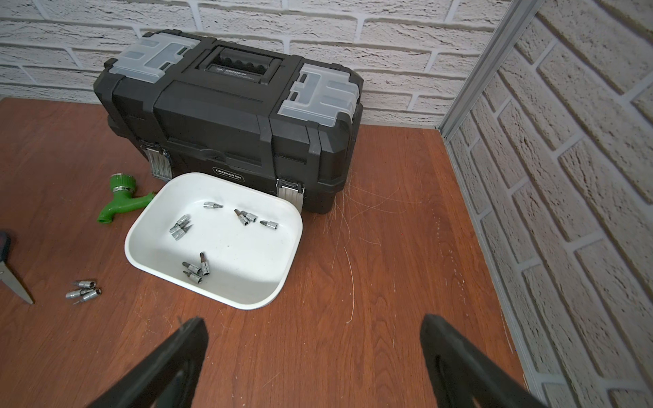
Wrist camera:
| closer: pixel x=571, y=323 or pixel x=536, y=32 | Pixel x=571, y=323. |
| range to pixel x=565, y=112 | 13.1 inches. |
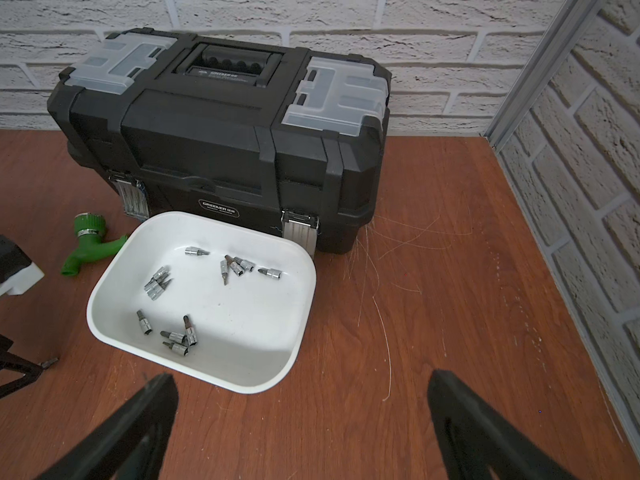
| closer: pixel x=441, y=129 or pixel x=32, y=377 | Pixel x=32, y=377. |
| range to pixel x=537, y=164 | 19.2 inches. |
